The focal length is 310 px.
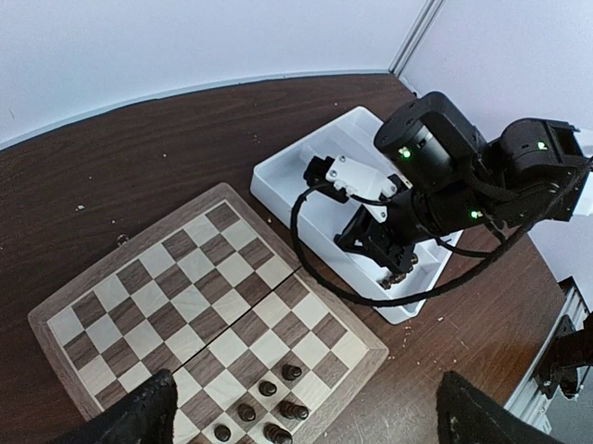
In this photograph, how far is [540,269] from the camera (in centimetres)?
53.0

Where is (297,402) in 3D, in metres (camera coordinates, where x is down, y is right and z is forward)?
(0.169, -0.007, 0.276)

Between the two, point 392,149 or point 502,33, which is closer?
point 392,149

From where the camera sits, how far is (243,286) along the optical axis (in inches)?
12.66

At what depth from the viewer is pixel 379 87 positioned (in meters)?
0.669

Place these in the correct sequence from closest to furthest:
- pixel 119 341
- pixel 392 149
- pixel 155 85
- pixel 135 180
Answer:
pixel 392 149 < pixel 119 341 < pixel 135 180 < pixel 155 85

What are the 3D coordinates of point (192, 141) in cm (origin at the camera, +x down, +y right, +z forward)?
(-13.4, -16.7, 43.1)

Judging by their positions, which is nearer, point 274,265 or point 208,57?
point 274,265

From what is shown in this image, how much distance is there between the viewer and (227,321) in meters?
0.298

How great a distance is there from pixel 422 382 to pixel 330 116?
0.465m

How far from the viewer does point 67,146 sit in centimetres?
36.4

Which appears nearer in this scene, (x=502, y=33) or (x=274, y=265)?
(x=274, y=265)

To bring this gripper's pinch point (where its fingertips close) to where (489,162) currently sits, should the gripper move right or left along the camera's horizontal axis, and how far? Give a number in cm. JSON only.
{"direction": "right", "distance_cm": 14.9}

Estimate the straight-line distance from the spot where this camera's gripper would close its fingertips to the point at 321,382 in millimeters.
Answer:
226

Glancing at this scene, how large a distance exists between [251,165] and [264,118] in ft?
0.360

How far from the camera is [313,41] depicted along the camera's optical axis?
564 millimetres

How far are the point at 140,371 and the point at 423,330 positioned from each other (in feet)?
1.126

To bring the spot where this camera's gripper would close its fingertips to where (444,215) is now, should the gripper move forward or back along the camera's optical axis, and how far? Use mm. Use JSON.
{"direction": "forward", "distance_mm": 167}

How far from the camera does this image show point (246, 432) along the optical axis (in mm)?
248

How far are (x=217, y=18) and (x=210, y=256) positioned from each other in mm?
390

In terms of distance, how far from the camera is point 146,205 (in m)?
0.360

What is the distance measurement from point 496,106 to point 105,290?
0.805 meters

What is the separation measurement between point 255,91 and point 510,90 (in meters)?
0.556

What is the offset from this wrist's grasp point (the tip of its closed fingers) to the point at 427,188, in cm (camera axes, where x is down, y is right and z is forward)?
(-8.8, 9.9, 14.8)

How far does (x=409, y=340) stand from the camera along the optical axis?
0.371 m

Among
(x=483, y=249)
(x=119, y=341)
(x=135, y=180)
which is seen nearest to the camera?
(x=119, y=341)

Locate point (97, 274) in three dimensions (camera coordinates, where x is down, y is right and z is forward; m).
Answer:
(0.046, -0.218, 0.278)
